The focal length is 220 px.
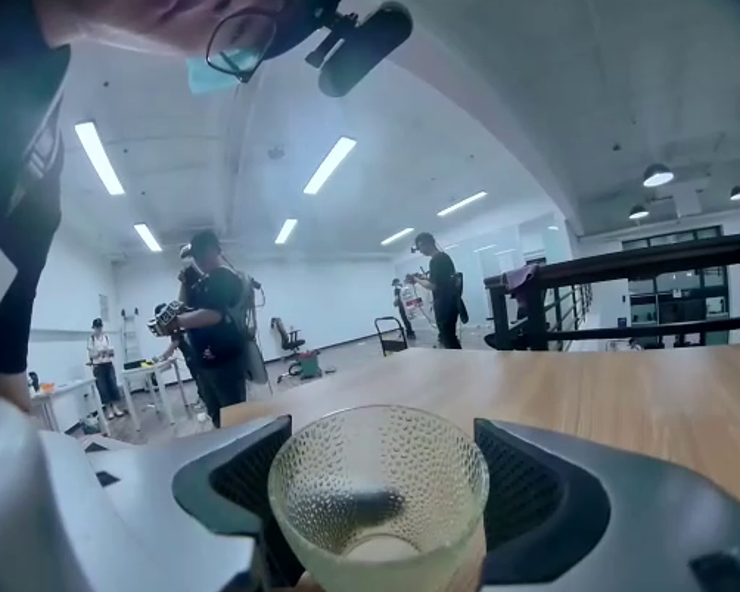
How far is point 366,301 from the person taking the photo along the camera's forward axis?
683.8 cm

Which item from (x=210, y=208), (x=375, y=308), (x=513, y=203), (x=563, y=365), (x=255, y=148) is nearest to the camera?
(x=563, y=365)

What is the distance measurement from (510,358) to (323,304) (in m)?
6.052

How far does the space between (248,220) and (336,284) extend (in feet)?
9.765

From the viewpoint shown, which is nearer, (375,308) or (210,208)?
(210,208)

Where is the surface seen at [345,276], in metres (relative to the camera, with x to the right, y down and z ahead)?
(-0.740, -0.610, 6.740)

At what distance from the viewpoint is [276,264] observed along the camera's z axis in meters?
6.004

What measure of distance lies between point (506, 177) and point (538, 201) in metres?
1.000

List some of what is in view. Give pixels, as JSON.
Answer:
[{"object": "cup", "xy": [379, 510]}]

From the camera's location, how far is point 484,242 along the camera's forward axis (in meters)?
5.251

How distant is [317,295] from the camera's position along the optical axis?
6353mm

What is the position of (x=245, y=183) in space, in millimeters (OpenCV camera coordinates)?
(-2255, -2061, 3578)

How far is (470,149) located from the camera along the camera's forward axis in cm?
366.0

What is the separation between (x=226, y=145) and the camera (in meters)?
2.588

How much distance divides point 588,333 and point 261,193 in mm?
4974

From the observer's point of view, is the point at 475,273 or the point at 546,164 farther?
the point at 475,273

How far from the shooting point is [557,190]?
2417mm

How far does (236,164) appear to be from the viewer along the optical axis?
3.022m
